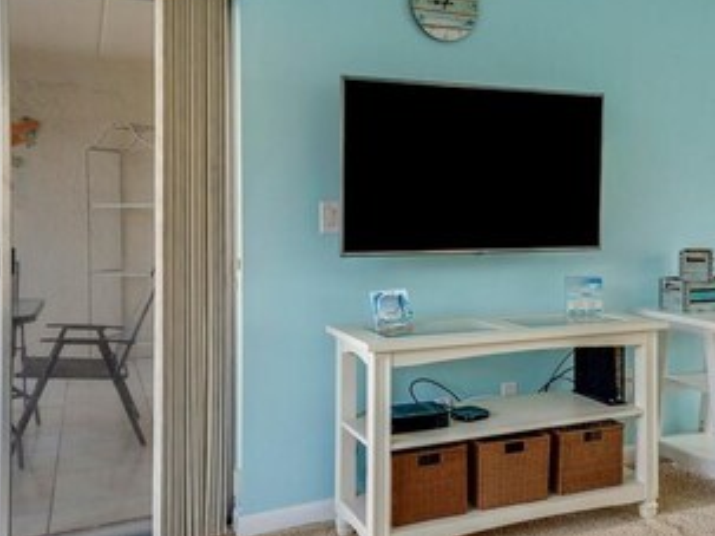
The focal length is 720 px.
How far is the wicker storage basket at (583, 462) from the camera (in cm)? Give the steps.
Edge pixels: (588, 424), (588, 491)
Real span ≈ 26.0 cm
Span in the image = 491 - 424 = 67 px
Distance from the camera = focal length * real span / span in the image = 720 * 26.0 / 67 = 279.4 cm
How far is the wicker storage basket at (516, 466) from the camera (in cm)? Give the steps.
Edge pixels: (471, 471), (551, 471)
Real span ≈ 29.6 cm
Span in the image = 551 - 471 = 80 px
Distance from the camera = focal length * real span / span in the image = 720 * 29.6 / 80 = 266.4 cm
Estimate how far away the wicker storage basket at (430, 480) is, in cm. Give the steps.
Edge pixels: (429, 447), (429, 521)
Real span ≈ 25.8 cm
Span in the image = 521 - 447 = 74 px
Distance from the camera = focal length * real span / span in the image = 720 * 25.8 / 74 = 251.0 cm
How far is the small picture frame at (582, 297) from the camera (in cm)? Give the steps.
Edge pixels: (584, 275), (584, 319)
Real span ≈ 18.6 cm
Span in the image = 319 - 275 = 44 px
Distance from the camera = focal length * real span / span in the image = 720 * 18.6 / 44 = 304.4 cm
